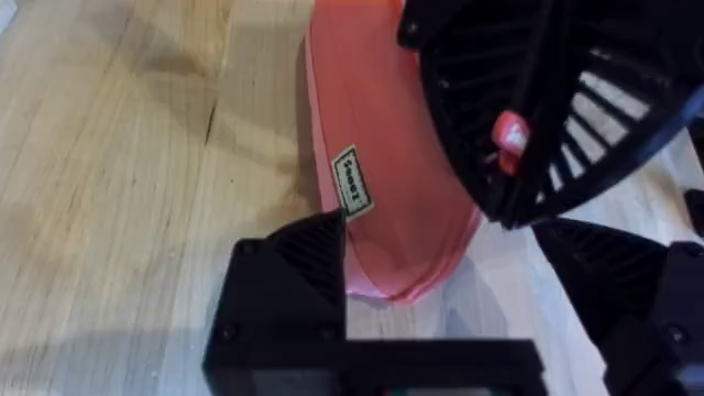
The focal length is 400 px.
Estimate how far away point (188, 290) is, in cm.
21.4
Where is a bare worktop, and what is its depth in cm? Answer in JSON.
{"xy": [121, 188], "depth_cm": 22.5}
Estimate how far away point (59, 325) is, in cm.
19.2
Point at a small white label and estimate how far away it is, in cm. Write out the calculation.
Position in the image: (352, 180)
Edges: (341, 152), (360, 214)
Span in the image = sqrt((360 - 341)^2 + (214 - 152)^2) = 65 px
True span ≈ 3.5 cm
Depth = focal length * true span / span in the image = 400 * 3.5 / 65 = 21.5 cm
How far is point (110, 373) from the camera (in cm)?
19.0
